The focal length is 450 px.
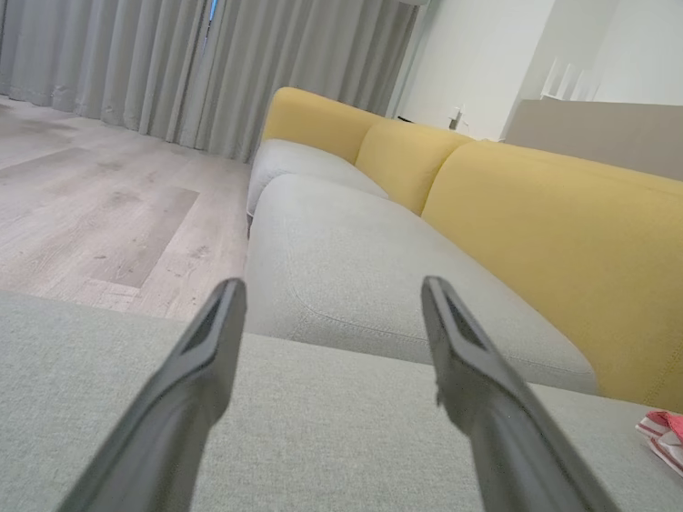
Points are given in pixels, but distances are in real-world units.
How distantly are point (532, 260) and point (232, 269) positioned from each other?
915 millimetres

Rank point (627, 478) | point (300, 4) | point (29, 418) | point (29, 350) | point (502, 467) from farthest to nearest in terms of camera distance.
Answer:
point (300, 4)
point (627, 478)
point (29, 350)
point (29, 418)
point (502, 467)

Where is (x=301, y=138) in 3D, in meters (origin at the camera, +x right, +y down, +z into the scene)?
(-0.251, -0.731, 2.758)

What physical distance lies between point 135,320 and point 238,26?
342.0 centimetres

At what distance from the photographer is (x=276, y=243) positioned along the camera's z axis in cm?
87.5

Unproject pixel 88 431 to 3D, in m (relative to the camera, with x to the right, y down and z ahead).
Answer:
(-0.142, 0.098, 0.242)

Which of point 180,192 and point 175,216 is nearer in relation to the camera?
point 175,216

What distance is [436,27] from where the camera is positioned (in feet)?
9.788

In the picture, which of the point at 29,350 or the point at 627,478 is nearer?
the point at 29,350

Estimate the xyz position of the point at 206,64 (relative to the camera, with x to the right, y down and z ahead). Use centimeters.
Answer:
(-101.7, -145.2, 330.9)

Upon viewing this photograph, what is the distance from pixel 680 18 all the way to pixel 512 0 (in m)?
0.790

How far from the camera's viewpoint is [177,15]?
124.59 inches

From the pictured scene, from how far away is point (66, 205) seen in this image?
155.2 cm

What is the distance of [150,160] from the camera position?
8.536ft

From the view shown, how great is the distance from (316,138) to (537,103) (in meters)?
1.385

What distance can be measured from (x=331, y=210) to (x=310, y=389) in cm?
75.3

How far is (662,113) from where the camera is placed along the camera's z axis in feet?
3.841

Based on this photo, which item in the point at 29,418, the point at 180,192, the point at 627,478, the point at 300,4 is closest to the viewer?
the point at 29,418

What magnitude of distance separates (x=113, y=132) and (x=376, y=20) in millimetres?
2136

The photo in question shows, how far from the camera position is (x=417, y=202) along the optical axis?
1769 mm

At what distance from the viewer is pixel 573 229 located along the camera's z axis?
94.5 centimetres

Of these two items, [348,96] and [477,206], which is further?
[348,96]

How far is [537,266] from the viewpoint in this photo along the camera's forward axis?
3.341 feet
